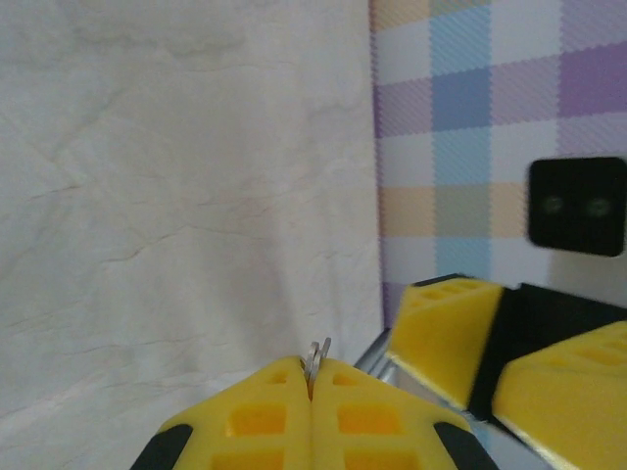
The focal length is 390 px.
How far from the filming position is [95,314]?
0.715 ft

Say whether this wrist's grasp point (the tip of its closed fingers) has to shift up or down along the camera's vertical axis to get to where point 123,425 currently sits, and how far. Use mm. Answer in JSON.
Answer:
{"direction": "down", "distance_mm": 82}

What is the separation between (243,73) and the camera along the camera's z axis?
0.326 meters

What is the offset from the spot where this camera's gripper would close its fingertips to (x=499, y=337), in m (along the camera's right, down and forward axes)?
(0.085, 0.010, 0.079)

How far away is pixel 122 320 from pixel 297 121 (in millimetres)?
262

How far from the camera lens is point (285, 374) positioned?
8.3cm

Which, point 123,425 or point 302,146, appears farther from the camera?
point 302,146

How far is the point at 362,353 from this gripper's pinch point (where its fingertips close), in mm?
516

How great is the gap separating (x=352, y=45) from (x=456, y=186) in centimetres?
27.8

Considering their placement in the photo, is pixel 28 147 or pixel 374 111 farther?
pixel 374 111

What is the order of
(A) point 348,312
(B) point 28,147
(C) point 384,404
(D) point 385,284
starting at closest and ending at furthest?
(C) point 384,404, (B) point 28,147, (A) point 348,312, (D) point 385,284

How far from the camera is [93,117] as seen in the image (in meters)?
0.215

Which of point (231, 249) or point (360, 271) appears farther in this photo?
point (360, 271)

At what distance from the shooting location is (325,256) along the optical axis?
1.536 ft

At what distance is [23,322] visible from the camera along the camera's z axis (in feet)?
0.611

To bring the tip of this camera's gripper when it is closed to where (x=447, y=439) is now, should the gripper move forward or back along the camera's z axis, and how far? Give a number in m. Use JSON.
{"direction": "back", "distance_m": 0.034}

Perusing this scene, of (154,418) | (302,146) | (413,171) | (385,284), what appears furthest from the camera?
(385,284)

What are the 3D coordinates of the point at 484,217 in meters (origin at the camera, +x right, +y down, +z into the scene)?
(0.285, -0.030, 0.620)

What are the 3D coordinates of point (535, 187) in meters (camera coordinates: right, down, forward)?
(0.103, -0.022, 0.173)

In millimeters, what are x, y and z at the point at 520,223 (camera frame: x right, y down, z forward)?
(332, -20, 596)

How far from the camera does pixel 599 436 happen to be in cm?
9.4

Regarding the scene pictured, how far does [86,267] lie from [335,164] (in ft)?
1.090

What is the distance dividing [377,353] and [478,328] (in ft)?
1.659

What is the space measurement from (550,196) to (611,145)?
0.486 m

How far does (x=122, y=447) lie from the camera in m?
0.235

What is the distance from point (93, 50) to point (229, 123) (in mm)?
115

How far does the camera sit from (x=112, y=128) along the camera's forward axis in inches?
8.83
